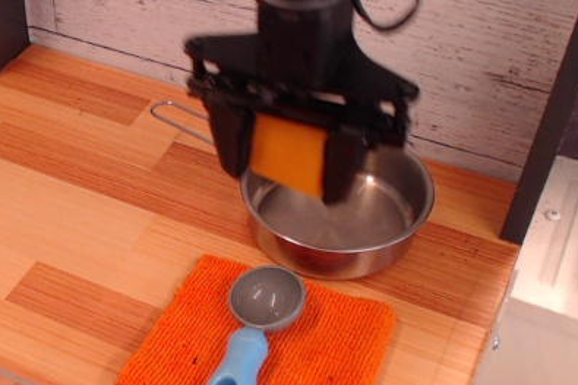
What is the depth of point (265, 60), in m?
0.368
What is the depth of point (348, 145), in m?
0.378
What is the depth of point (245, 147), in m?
0.426
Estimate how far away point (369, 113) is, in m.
0.372
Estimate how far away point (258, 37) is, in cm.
36.2
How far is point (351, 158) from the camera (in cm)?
38.3
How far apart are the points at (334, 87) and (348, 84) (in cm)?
0.6
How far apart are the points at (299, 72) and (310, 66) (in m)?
0.006
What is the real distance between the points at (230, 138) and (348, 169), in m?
0.056
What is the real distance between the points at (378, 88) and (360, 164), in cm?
3.7
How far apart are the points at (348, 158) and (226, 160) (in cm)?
6.3
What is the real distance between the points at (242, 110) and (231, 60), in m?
0.025
